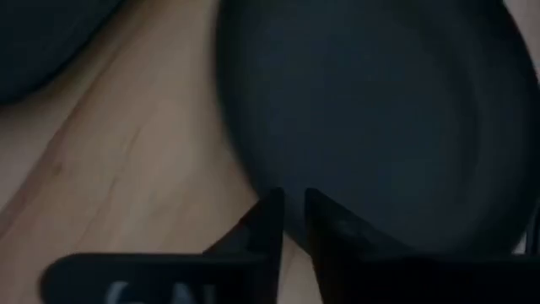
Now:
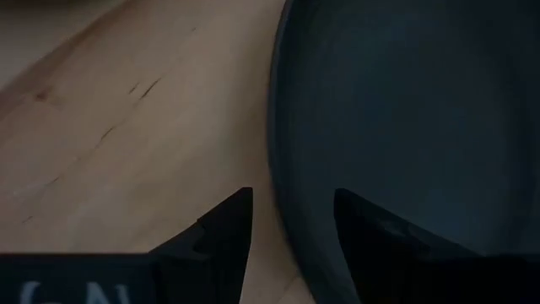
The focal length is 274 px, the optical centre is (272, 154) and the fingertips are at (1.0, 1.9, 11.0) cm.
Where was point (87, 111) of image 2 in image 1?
[93, 171]
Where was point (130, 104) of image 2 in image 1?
[122, 155]
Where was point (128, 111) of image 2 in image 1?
[123, 161]
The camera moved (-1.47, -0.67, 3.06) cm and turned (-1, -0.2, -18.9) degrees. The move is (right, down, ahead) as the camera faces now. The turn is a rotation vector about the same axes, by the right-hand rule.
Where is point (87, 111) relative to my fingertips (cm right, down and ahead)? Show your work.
In image 1: (93, 171)
Lens distortion: small
With the camera's turn undone = (93, 171) rotated by (1, 0.2, 18.9) degrees = (99, 108)
Parallax in x = 99 - 87 = 12 px
Pixels from centre = 99 - 272 = -173 px
Depth = (focal length × move right - pixels from centre × move ahead) / parallax = (274 × (-1.47) - (-173) × 3.06) / 12 = (-402.78 - (-529.38)) / 12 = 126.6 / 12 = 10.5 cm
Right of the camera = (x - centre x) × depth / focal length = (87 - 272) × 10.5 / 274 = -7.1 cm
Down from the camera = (y - centre y) × depth / focal length = (111 - 154) × 10.5 / 274 = -1.6 cm
From the fingertips = (right, down, depth) - fingertips = (-7.1, -1.6, 10.5) - (1.0, 1.9, 11.0) = (-8.1, -3.5, -0.5) cm
Would the fingertips close on that exact spot? no
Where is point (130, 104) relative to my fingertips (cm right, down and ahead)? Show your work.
In image 1: (122, 155)
Lens distortion: small
With the camera's turn undone = (122, 155) rotated by (1, 0.2, 18.9) degrees = (132, 102)
Parallax in x = 132 - 130 = 2 px, too small to triangulate
Estimated depth ≈ 11.0 cm
Right of the camera = (x - centre x) × depth / focal length = (130 - 272) × 11.0 / 274 = -5.7 cm
Down from the camera = (y - centre y) × depth / focal length = (104 - 154) × 11.0 / 274 = -2.0 cm
From the fingertips = (right, down, depth) - fingertips = (-5.7, -2.0, 11.0) - (1.0, 1.9, 11.0) = (-6.7, -3.9, 0.0) cm
Would the fingertips close on that exact spot? no
